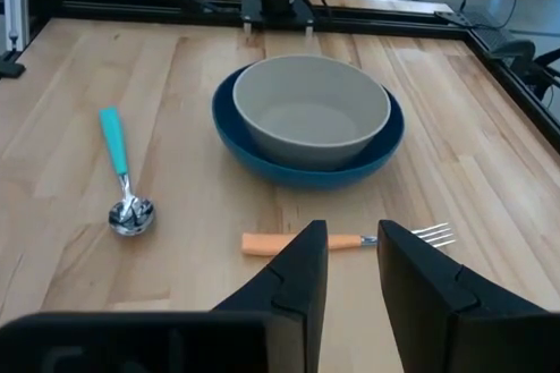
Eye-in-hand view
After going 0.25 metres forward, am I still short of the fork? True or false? false
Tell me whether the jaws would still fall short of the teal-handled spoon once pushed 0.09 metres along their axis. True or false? true
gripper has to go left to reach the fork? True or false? true
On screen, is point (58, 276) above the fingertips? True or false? false
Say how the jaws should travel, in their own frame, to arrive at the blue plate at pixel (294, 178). left by 0.040 metres; down by 0.074 metres; forward by 0.235 metres
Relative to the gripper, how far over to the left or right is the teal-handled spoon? left by 0.184 metres
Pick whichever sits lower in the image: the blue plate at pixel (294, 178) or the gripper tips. the gripper tips
